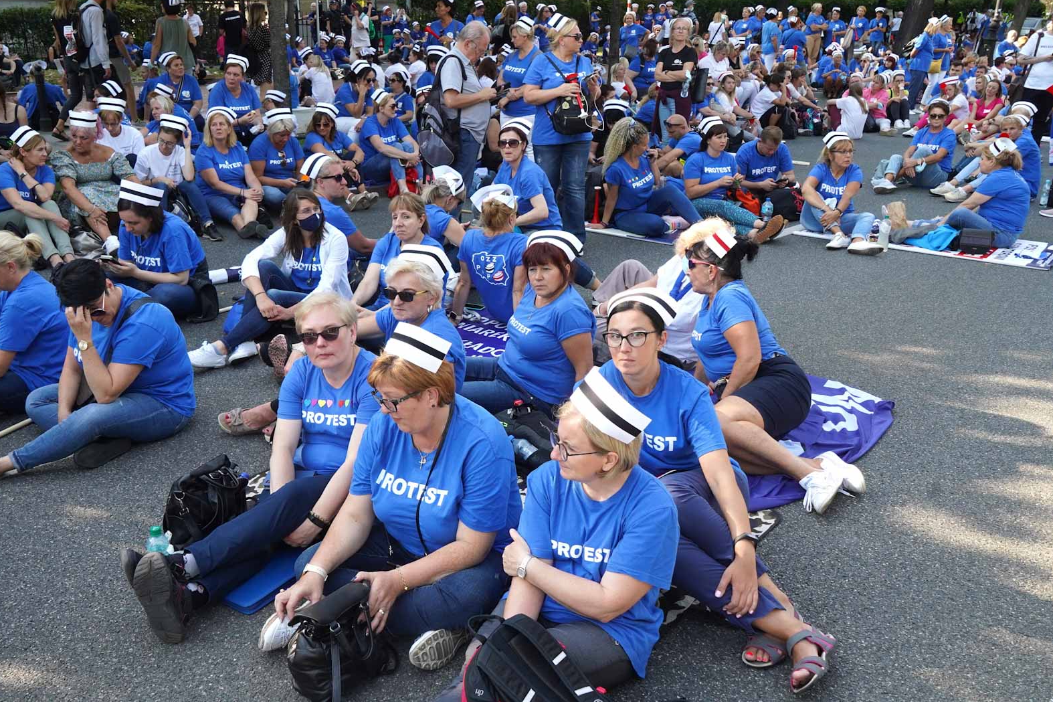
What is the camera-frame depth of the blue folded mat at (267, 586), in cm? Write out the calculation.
Edges: (231, 608), (302, 551)
Actual size across the view ≈ 39.5 cm
Size in pixels = √((302 − 231)² + (608 − 551)²) = 91 px
Focal length ≈ 900 px
Depth = focal length × actual size / size in pixels = 900 × 39.5 / 91 = 390.7 cm
